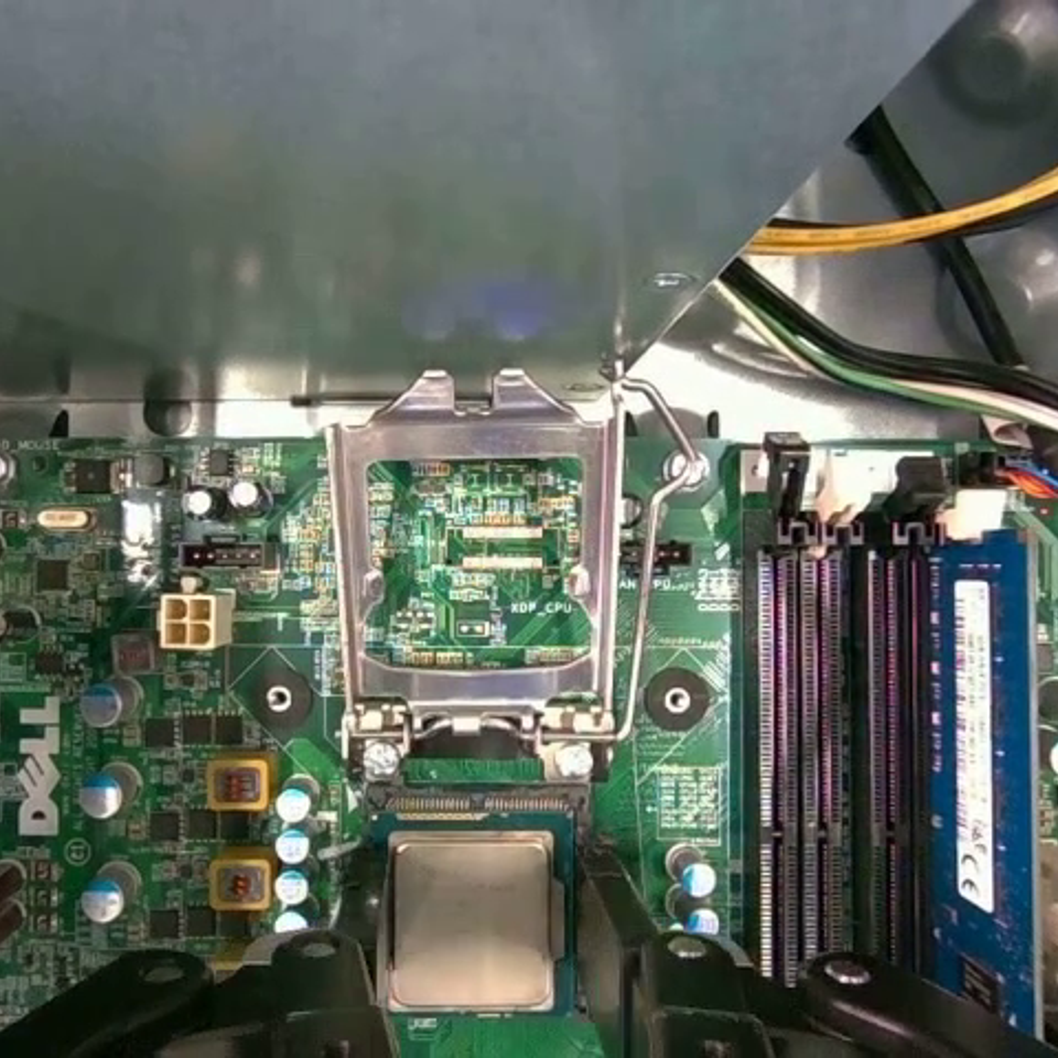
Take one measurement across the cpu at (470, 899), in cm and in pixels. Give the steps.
True size ≈ 3.3 cm
Opposite edges: (470, 832), (470, 1012)
Apparent size = 1012 − 832 = 180 px
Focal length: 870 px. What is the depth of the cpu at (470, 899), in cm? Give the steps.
Distance = focal length × true size ÷ apparent size = 870 × 3.3 ÷ 180 = 15.9 cm
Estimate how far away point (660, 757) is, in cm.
16.5
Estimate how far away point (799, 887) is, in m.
0.161
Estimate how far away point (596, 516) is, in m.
0.150
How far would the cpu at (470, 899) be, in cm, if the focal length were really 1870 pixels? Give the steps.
Distance = focal length × true size ÷ apparent size = 1870 × 3.3 ÷ 180 = 34.3 cm
